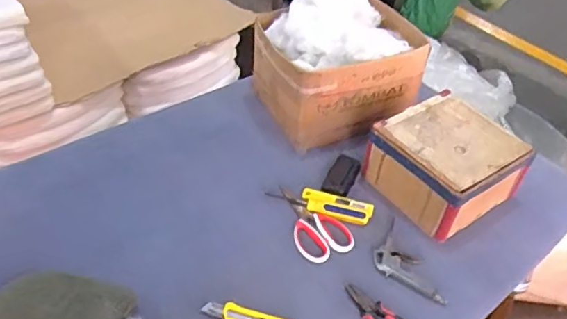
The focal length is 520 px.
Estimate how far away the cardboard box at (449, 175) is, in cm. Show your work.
Edges: (379, 121), (485, 214)
Real size ≈ 26.9 cm
Apparent size = √((485 - 379)² + (214 - 121)²) = 141 px
Depth = focal length · real size / apparent size = 520 · 26.9 / 141 = 99.2 cm
